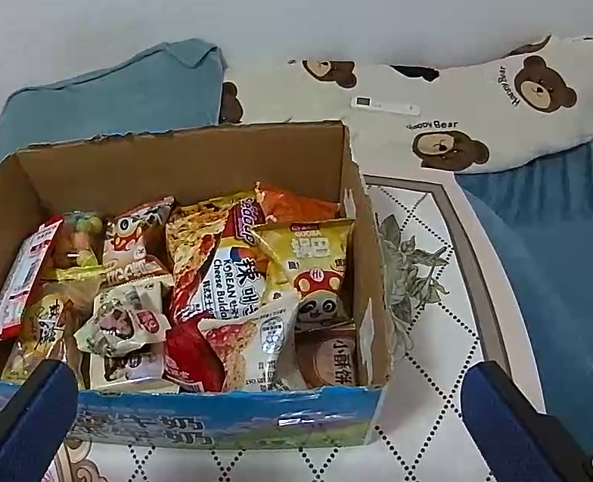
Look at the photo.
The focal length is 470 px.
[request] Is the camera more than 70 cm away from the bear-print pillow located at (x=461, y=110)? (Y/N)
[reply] Y
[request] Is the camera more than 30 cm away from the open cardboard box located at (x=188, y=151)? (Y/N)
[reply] Y
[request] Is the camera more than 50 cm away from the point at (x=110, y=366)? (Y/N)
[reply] N
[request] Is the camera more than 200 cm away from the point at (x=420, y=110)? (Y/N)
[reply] N
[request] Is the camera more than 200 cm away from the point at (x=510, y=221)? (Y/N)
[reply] N
